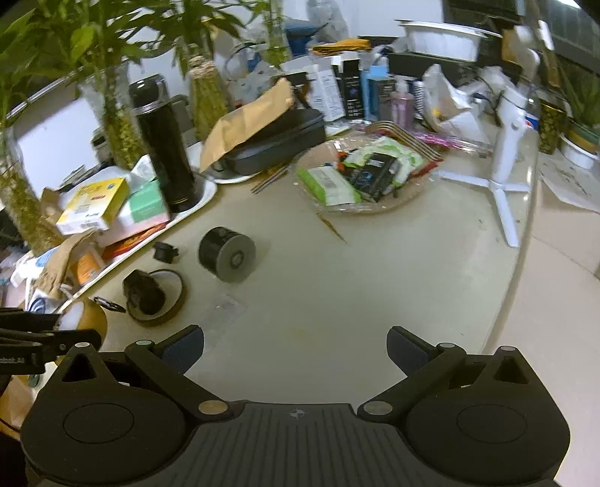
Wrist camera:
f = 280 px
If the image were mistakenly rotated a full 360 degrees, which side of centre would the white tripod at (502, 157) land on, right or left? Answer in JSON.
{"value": "right"}
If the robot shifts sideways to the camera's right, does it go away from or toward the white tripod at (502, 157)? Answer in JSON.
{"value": "toward"}
